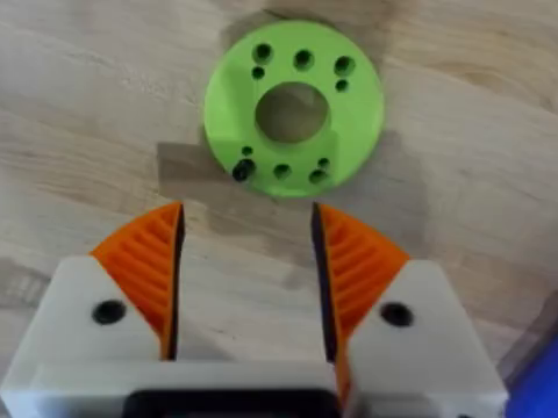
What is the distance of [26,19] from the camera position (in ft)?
0.659

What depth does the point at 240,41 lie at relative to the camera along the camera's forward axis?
209mm

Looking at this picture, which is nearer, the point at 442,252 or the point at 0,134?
the point at 0,134

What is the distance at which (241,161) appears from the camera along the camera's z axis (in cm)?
22.0

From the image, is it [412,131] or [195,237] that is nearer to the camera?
[412,131]

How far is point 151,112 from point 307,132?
8.5cm

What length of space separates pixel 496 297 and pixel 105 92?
27.7cm

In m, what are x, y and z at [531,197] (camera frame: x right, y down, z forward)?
(0.146, -0.007, 0.258)

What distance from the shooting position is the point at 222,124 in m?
0.210

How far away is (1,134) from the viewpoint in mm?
229

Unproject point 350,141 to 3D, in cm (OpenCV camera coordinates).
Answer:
(3.5, -3.4, 21.6)

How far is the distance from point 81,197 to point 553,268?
299 millimetres

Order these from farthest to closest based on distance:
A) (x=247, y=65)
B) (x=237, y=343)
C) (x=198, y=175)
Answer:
(x=237, y=343)
(x=198, y=175)
(x=247, y=65)

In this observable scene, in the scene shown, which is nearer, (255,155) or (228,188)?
(255,155)

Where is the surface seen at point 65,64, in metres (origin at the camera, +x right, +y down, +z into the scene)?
(-0.111, -0.075, 0.212)

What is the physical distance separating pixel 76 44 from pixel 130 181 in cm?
7.9

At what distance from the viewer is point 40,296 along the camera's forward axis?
0.950ft

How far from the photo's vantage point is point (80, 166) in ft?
0.788

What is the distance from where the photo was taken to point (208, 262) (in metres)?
0.276

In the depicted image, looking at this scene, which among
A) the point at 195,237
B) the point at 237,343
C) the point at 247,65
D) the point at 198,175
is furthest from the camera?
the point at 237,343

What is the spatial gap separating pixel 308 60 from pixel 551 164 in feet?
0.497

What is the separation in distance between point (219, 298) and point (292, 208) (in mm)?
86

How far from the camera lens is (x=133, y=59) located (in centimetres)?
21.2
